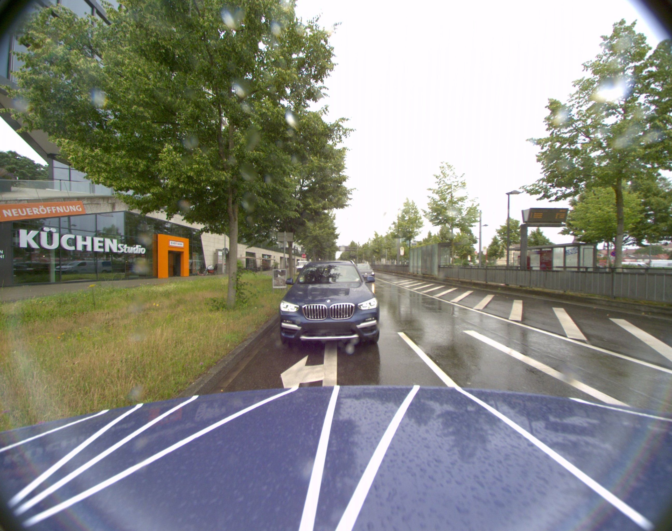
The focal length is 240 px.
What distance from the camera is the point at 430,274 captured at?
1999 cm

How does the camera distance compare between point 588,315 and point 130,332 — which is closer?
point 130,332

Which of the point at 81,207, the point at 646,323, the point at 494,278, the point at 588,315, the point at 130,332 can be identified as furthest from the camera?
the point at 81,207

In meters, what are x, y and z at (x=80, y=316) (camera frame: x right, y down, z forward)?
(-6.78, 1.27, 6.23)

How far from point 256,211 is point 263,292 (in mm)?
4300

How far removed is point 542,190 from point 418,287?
8540mm

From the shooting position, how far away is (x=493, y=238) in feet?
153

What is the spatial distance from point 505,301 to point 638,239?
99.1 ft

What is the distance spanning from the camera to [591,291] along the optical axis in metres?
7.50

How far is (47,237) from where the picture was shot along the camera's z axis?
43.7 ft

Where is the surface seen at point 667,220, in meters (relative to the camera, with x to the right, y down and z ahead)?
(31.86, -4.56, 22.80)

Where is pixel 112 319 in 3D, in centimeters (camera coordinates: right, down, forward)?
(-578, 131, 607)

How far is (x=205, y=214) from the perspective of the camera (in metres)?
6.58

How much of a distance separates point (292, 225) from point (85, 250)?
13452mm

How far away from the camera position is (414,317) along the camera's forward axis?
720 cm

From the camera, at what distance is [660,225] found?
21.9 m

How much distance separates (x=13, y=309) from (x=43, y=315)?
1.63 meters

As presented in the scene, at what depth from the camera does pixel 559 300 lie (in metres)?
8.31

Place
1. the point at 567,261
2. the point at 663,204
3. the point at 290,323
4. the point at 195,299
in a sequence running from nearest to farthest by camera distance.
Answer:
1. the point at 290,323
2. the point at 195,299
3. the point at 567,261
4. the point at 663,204

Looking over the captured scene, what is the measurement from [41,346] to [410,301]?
10.3 metres

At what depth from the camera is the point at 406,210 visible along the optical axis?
85.8 ft

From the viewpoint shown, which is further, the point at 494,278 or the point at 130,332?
the point at 494,278

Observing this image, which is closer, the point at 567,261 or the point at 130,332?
the point at 130,332
